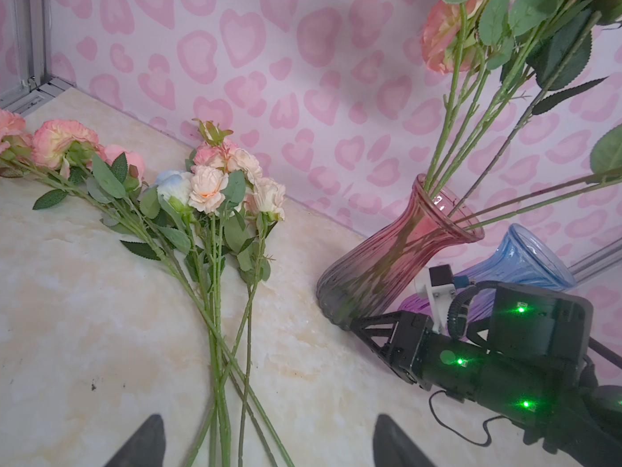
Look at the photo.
The peach-pink bloom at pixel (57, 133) would fall on which page of a book spread, right or left, if the image is printed mirrored?
right
Would telling the robot to swing its gripper rightward in the camera frame send it toward it or away from it, with respect to the red vase?
toward it
In pixel coordinates, is x of the red vase minus x of the peach-pink bloom positive or negative?
positive
Should a planner that only sees the left half of the picture be able to grasp the peach-pink rose at pixel (441, 27)?
no
Suppose I mirror this picture across its vertical axis. Would the peach-pink rose at pixel (441, 27) then appear on the right or left?
left
